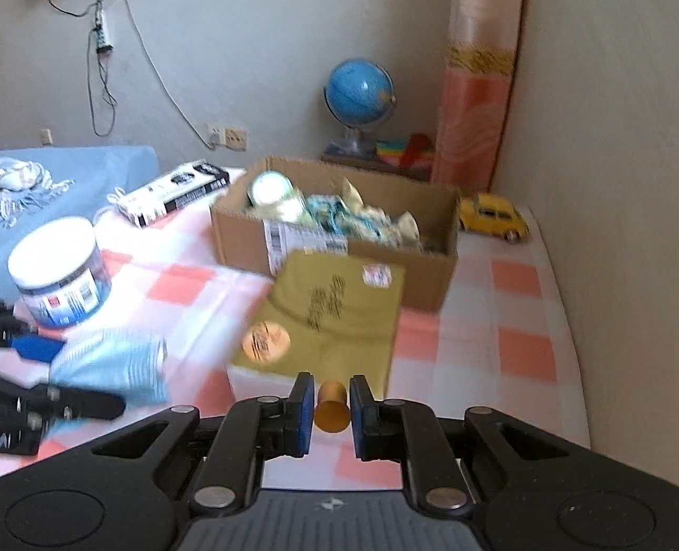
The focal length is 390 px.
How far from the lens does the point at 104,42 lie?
3.883 ft

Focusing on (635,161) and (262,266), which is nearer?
(635,161)

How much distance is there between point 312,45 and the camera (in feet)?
3.731

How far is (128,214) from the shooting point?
1.475 feet

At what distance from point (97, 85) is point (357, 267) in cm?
170.1

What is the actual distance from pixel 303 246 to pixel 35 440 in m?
0.261

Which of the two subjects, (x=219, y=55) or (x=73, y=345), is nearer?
(x=73, y=345)

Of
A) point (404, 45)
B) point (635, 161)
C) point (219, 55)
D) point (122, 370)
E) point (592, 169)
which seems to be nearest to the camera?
point (122, 370)

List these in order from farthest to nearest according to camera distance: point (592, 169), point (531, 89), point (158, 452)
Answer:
point (531, 89) > point (592, 169) > point (158, 452)

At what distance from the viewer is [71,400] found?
0.148 meters

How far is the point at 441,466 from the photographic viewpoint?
0.207ft

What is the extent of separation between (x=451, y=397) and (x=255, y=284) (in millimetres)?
206

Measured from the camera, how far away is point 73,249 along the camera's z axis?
29.6 centimetres

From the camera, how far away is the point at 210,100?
4.340ft

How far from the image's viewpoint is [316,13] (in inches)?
42.00

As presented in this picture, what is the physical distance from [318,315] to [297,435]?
165 mm

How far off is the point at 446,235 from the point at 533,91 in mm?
415

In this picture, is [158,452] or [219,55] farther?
[219,55]

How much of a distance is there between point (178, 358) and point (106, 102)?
1633 mm

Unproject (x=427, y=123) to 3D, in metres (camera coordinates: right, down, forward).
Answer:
(0.292, -0.507, 1.220)

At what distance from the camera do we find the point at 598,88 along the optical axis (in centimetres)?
33.0

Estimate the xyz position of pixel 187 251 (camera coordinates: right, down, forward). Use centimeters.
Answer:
(-16.8, -2.8, 41.2)

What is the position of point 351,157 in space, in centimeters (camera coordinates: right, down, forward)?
(3.7, -35.0, 113.1)
